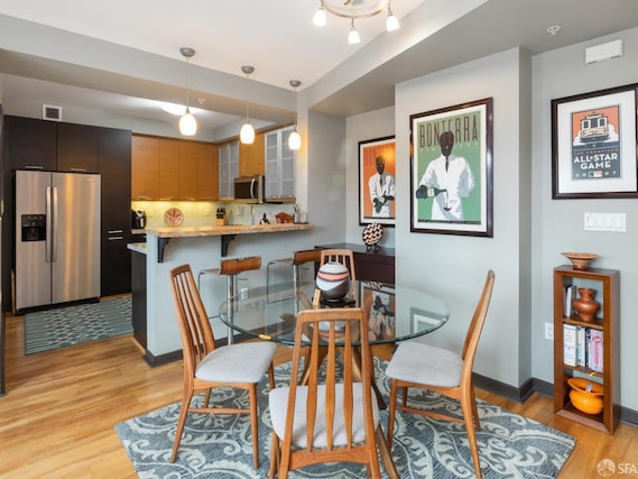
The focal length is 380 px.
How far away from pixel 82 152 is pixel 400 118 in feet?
14.4

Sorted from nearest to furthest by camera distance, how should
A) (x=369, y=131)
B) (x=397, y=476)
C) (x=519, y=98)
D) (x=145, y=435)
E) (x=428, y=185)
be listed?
(x=397, y=476) → (x=145, y=435) → (x=519, y=98) → (x=428, y=185) → (x=369, y=131)

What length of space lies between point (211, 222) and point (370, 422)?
597 centimetres

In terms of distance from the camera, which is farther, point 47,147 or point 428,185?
point 47,147

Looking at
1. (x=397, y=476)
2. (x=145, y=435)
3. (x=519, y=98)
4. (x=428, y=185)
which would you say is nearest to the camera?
(x=397, y=476)

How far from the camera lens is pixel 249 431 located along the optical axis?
2204mm

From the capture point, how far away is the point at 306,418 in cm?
139

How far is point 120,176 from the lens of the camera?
545 centimetres

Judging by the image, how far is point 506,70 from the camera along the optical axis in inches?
103

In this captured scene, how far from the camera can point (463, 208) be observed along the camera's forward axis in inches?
114

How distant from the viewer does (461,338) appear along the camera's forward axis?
302 cm

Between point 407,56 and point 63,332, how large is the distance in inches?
169

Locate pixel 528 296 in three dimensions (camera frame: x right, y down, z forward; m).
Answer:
(1.51, 0.41, 2.73)

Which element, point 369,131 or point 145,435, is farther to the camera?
point 369,131

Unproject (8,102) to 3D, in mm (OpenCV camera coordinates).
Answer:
(-4017, -1770, 4800)

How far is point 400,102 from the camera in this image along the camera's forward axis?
3.28 meters

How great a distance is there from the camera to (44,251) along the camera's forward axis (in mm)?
4795

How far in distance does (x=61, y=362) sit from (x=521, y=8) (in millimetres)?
4215

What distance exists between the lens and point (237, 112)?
13.9 feet

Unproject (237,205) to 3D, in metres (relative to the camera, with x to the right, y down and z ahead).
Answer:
(-1.43, -0.59, 6.52)

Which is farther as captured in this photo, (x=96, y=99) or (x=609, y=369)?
(x=96, y=99)

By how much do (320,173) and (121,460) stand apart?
10.6ft

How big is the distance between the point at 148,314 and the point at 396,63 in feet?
9.48
